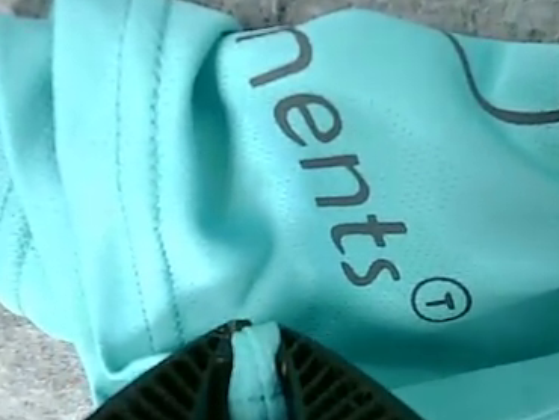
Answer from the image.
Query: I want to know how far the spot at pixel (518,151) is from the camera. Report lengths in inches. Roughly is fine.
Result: 5 in.
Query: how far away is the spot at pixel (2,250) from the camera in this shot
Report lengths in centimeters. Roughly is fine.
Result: 15 cm.
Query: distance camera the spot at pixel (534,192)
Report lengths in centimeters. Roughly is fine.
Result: 13 cm.
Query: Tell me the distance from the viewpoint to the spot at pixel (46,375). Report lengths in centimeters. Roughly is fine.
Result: 19 cm.
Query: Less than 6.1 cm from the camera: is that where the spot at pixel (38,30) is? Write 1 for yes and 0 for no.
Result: 0
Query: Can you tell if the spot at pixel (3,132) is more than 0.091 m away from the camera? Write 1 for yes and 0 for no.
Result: 1
